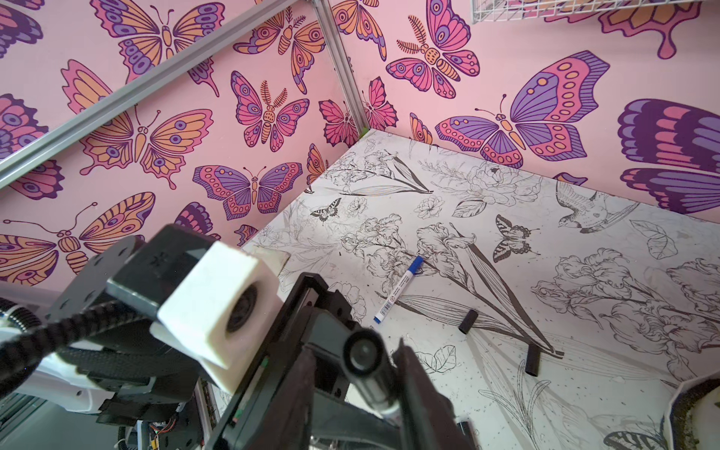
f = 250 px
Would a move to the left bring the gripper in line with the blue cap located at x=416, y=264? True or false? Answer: false
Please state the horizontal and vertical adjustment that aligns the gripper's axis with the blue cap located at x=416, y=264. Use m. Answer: Move the gripper 0.120 meters right and 0.192 meters down.
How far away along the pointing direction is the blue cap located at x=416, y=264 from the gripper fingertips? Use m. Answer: 0.317 meters or so.
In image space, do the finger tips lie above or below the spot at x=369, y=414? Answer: In the 2D image, the finger tips are above the spot at x=369, y=414.
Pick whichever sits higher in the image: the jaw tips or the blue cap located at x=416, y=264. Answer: In the image, the blue cap located at x=416, y=264 appears higher than the jaw tips.
